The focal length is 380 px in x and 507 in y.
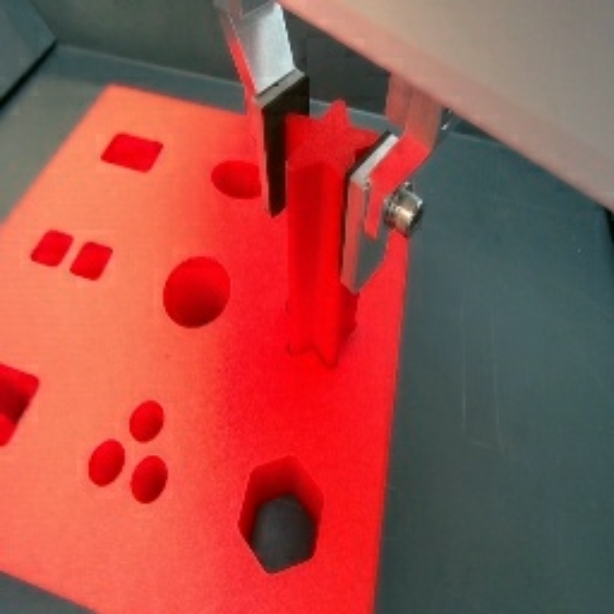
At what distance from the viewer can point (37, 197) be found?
0.22 metres

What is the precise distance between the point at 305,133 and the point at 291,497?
0.14 meters

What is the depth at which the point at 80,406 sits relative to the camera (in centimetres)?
17.0

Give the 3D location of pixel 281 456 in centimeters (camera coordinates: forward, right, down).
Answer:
(16.5, -0.8, 5.0)

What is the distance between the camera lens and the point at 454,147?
0.34 metres

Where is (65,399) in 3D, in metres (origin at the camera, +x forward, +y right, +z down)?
(0.171, -0.108, 0.032)

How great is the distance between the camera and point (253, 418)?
172 millimetres

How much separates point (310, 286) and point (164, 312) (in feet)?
0.28

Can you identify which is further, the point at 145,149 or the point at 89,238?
the point at 145,149

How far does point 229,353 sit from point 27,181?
0.763 feet

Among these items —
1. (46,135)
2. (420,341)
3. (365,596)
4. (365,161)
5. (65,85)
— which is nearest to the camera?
(365,161)

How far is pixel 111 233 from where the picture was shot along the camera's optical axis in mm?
214

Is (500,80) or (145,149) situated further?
(145,149)

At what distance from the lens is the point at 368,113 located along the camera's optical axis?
353 millimetres

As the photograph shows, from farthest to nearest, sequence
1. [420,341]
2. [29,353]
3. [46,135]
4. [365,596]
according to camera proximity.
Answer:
[46,135], [420,341], [29,353], [365,596]

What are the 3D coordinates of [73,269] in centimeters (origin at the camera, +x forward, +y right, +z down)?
(20.5, -12.5, -1.5)

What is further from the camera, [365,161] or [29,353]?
[29,353]

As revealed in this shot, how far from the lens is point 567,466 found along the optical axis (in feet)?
0.73

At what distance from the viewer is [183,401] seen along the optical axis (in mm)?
173

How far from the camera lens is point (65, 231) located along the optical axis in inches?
8.41

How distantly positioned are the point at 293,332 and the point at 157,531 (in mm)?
85

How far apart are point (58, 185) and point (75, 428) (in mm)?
126

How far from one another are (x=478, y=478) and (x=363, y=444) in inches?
3.60
